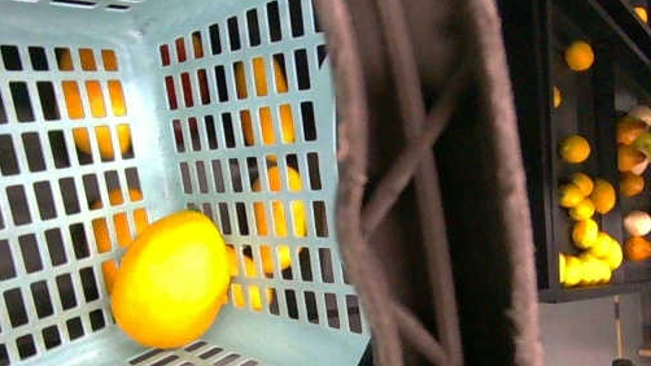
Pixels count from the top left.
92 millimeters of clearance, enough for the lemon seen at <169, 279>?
yes
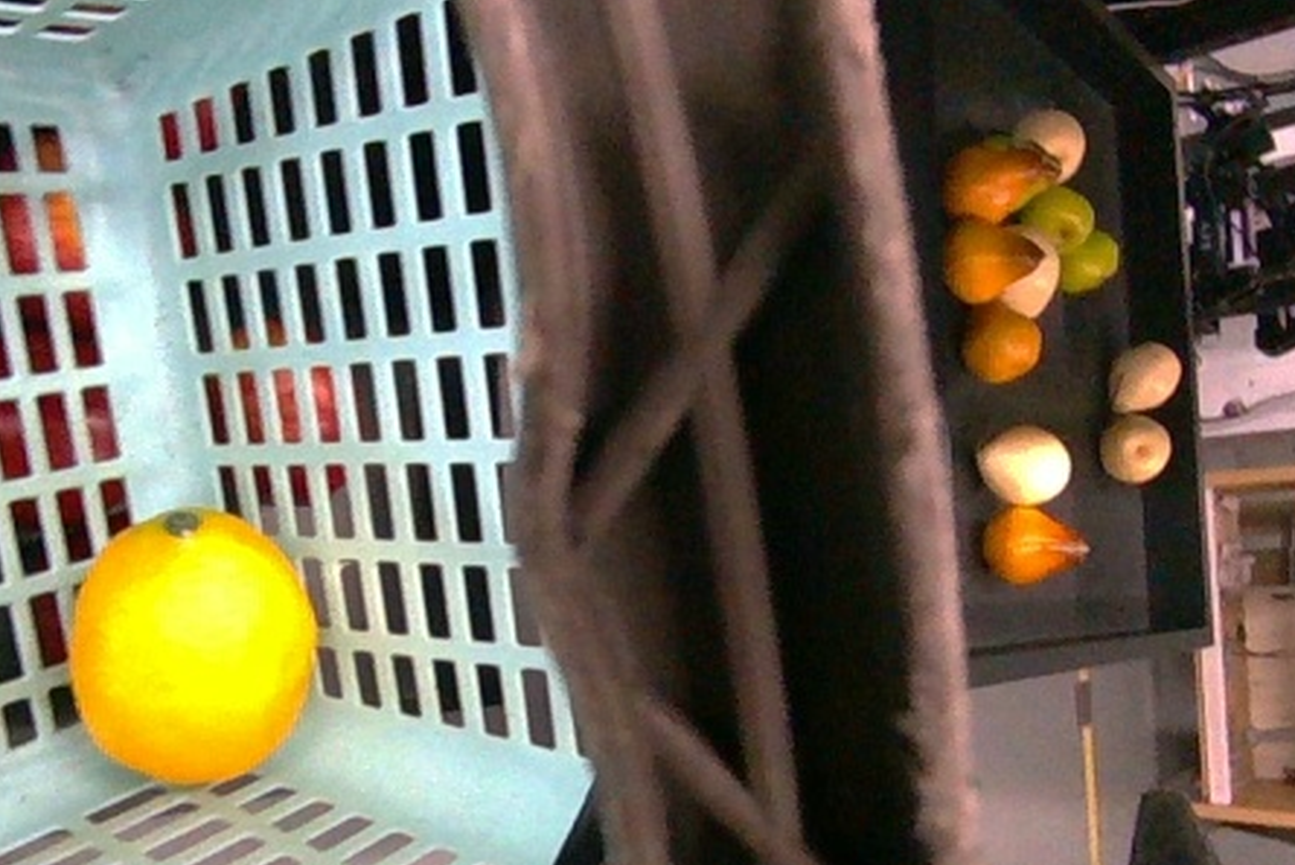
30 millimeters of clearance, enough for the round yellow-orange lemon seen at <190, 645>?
no
